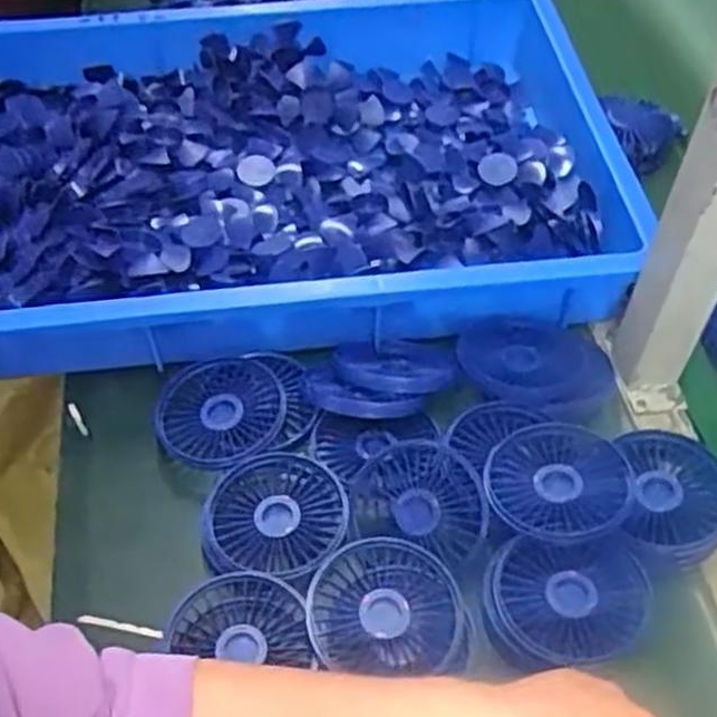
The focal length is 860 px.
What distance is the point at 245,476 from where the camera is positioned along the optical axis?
1.862ft

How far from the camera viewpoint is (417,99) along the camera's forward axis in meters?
0.790

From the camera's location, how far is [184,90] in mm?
746

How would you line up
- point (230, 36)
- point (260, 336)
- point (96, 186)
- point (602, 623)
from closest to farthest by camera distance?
point (602, 623) < point (260, 336) < point (96, 186) < point (230, 36)

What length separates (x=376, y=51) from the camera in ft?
2.629

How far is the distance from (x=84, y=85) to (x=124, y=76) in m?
0.042

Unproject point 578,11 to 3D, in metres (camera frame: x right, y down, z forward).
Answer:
(0.386, -0.608, 1.547)

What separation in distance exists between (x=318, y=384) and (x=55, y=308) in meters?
0.183

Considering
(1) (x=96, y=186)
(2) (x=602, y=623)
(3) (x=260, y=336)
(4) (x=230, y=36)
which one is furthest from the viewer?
(4) (x=230, y=36)

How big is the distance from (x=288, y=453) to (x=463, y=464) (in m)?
0.116

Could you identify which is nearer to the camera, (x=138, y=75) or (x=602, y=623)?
(x=602, y=623)

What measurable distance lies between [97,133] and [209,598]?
0.432 m

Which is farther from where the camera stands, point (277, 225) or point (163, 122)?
point (163, 122)

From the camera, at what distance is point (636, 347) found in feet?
1.947

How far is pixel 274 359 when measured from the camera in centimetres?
61.3

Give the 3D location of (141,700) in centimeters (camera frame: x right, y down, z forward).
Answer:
(-10.2, 16.0, 39.1)

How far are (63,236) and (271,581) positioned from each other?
0.310m

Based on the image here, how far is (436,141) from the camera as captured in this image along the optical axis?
2.477 ft

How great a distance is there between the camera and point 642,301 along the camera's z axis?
0.574 metres

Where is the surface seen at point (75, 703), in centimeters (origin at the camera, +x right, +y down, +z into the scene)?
(-12.7, 15.4, 37.4)

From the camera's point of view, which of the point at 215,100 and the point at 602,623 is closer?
the point at 602,623

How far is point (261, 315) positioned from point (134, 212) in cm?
14.5

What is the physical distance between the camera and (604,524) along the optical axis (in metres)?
0.507
